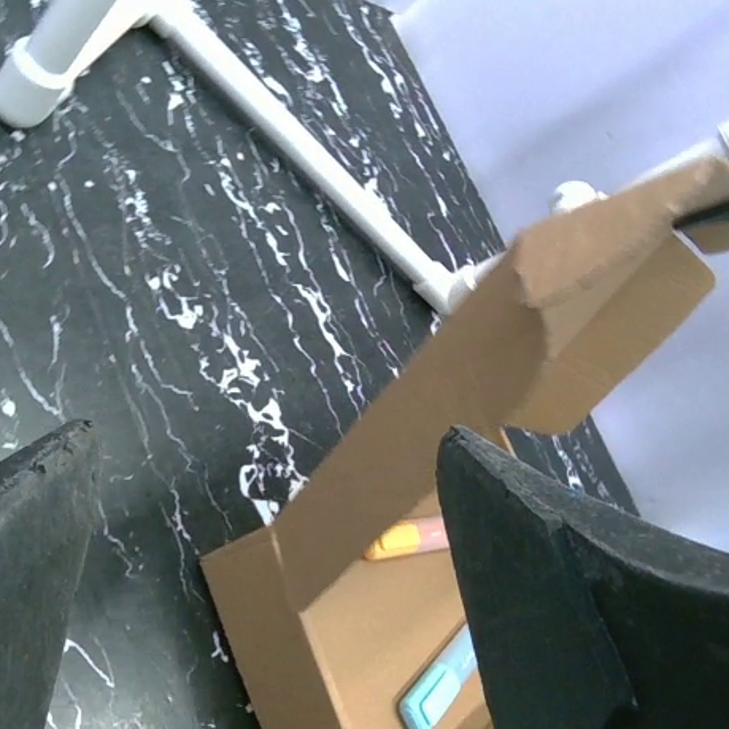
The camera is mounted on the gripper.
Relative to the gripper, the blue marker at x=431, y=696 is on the right.
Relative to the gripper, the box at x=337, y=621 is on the right.
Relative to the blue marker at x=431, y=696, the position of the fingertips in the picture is higher.
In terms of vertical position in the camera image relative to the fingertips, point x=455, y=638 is further down.
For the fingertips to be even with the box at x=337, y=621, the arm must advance 59 mm.
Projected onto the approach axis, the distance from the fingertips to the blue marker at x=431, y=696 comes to 26 mm.
